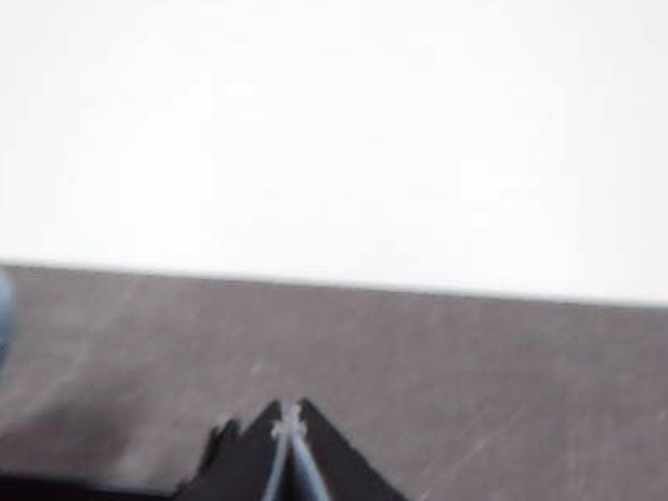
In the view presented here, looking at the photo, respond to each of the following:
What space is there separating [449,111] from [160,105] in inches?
12.40

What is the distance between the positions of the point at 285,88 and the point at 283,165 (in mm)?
85

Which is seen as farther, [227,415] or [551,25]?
[551,25]

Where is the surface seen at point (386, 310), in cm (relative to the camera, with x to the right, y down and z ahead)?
(5.7, 6.7, 81.2)

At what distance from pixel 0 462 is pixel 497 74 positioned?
1.970 ft

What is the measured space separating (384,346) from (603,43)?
1.252 ft

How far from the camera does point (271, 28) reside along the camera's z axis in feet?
2.552

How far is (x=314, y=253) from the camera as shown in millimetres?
866

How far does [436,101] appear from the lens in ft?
2.637

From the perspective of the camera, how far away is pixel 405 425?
0.618 m

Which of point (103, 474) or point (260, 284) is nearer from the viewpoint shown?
point (103, 474)

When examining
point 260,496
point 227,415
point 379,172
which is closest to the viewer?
point 260,496

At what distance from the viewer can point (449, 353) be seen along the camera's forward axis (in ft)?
2.411

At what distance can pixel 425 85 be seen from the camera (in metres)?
0.797

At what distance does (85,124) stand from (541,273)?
1.795 feet

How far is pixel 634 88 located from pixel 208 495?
2.626ft

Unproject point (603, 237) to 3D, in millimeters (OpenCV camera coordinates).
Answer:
(303, -14, 855)

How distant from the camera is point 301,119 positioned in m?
0.812

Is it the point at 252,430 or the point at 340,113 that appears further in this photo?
the point at 340,113

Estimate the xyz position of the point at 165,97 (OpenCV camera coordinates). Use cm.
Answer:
(-18.4, -16.8, 80.4)

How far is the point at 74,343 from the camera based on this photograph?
70.5cm

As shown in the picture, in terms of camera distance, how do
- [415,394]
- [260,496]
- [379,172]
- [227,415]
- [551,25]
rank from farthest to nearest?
[379,172], [551,25], [415,394], [227,415], [260,496]

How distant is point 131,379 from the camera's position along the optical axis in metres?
0.655
